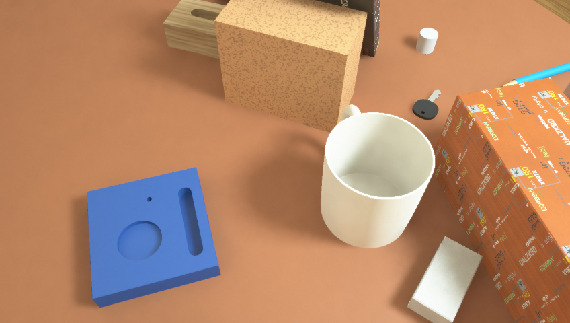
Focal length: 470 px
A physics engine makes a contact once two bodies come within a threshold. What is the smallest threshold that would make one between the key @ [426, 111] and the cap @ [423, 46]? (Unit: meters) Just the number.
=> 0.061
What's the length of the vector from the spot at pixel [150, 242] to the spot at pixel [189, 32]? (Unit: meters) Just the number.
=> 0.252
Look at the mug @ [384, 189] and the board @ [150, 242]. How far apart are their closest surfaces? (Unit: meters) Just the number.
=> 0.097
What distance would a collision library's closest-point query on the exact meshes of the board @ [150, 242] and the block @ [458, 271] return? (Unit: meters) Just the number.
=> 0.150
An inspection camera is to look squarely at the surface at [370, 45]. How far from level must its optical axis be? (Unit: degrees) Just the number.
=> 32
